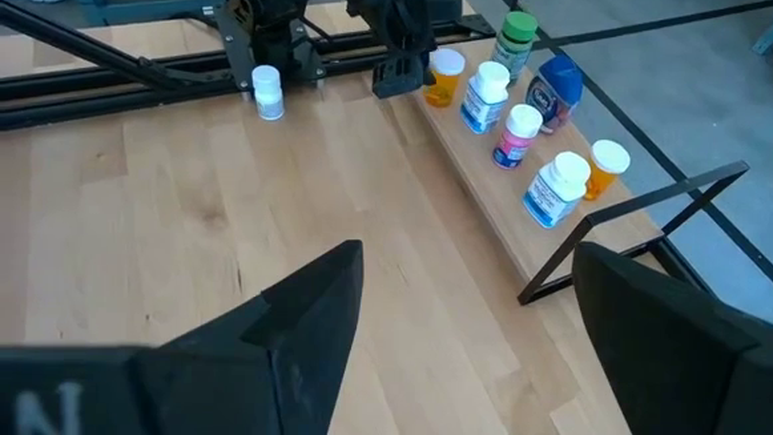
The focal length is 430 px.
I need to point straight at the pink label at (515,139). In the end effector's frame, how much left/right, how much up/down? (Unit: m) It's 0.096 m to the right and 0.061 m down in the gripper's frame.
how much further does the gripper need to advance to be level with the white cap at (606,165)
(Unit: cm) 37.7 cm ahead.
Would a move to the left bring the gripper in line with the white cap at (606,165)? nope
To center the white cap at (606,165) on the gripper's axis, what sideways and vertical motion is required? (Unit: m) The sideways and vertical offset from the gripper's axis to the white cap at (606,165) is 0.198 m to the right and 0.087 m down.
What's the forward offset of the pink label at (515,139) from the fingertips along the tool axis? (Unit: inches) Looks like 15.7 in.
